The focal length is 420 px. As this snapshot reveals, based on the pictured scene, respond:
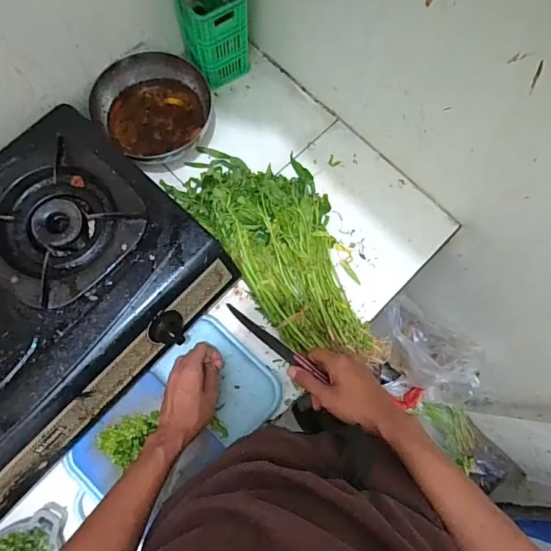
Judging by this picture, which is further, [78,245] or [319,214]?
[319,214]

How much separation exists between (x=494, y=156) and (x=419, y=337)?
2.086 feet

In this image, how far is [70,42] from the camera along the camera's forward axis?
0.64 meters

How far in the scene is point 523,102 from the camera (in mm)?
505

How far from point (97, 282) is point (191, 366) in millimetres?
174

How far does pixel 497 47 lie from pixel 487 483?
143.1cm

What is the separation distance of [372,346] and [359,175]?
1.046ft

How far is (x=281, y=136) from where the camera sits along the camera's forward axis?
31.19 inches

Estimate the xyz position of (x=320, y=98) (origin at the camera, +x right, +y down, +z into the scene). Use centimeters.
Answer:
(8.7, -33.9, 81.1)

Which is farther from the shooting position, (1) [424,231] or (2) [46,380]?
(1) [424,231]

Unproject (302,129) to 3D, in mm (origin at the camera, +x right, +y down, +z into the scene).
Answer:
(50, -275, 799)

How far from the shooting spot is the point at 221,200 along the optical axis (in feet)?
2.25

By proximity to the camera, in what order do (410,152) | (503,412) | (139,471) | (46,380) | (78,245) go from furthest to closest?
1. (503,412)
2. (410,152)
3. (78,245)
4. (46,380)
5. (139,471)

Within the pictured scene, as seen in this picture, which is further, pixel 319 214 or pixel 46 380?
pixel 319 214

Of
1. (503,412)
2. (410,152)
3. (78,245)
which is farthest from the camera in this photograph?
(503,412)

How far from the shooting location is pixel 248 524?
0.33 m

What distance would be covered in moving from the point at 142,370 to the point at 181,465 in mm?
151

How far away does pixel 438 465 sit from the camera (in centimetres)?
43.5

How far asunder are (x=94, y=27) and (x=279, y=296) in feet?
1.66

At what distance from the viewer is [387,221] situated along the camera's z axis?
29.88 inches

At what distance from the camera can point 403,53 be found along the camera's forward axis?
22.89 inches

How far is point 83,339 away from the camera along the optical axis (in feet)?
1.88

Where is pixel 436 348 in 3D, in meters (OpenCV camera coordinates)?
(0.416, 0.190, 1.094)
